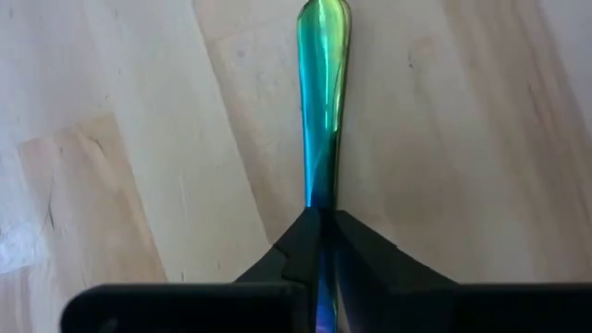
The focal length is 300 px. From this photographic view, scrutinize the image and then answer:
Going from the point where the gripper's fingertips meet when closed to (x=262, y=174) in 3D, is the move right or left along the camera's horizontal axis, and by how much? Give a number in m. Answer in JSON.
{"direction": "left", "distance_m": 0.024}

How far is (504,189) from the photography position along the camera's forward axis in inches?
4.25

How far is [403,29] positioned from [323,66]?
3.6 cm

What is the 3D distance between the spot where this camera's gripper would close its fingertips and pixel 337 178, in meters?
0.016

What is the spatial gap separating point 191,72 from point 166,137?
0.028m

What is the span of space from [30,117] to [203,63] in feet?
0.247

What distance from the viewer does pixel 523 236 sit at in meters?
0.107

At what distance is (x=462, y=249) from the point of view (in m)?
0.108

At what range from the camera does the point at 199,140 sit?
0.118 m

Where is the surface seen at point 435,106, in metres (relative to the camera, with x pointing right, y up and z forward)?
(0.050, 0.023, 0.109)

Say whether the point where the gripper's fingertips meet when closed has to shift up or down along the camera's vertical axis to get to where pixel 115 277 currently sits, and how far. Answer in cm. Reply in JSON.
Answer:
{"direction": "down", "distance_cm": 2.4}

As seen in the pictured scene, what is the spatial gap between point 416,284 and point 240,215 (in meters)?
0.075

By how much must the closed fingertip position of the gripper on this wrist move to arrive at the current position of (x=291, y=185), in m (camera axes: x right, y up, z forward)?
(-0.013, 0.013, 0.006)

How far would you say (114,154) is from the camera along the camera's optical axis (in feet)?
0.392

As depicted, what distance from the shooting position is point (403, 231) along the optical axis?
110 millimetres

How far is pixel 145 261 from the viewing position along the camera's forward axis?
118mm

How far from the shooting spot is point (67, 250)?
0.119 m

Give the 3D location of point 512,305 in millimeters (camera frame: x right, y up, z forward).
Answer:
(25, -16, 35)

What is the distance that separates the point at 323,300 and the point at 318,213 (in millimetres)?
29

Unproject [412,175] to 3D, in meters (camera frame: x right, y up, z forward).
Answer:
(0.042, -0.003, 0.110)

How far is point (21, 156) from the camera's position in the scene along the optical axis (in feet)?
0.397

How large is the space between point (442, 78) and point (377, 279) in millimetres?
83
